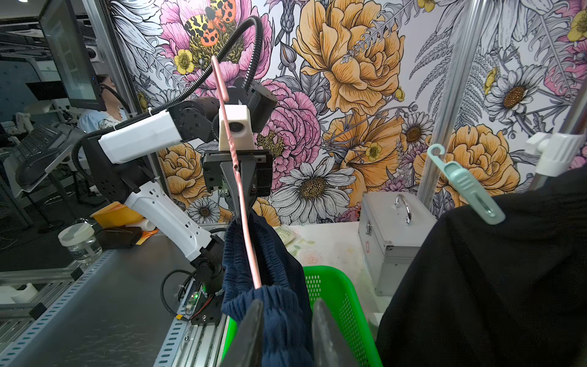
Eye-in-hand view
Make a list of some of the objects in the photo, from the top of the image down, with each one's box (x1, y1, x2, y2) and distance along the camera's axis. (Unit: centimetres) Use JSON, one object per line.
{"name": "black monitor", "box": [39, 0, 106, 110], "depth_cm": 51.3}
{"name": "mint green plastic clip", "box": [427, 144, 505, 225], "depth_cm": 16.4}
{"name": "silver metal case", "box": [359, 191, 436, 296], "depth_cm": 52.0}
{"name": "clear plastic jar", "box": [58, 222, 102, 264], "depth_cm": 66.6}
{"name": "green plastic basket", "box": [223, 266, 382, 367], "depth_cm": 49.9}

